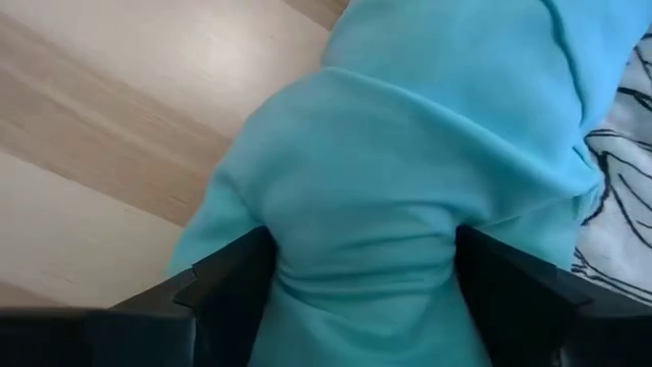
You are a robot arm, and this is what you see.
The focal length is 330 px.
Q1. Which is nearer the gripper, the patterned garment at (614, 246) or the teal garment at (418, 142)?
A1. The teal garment

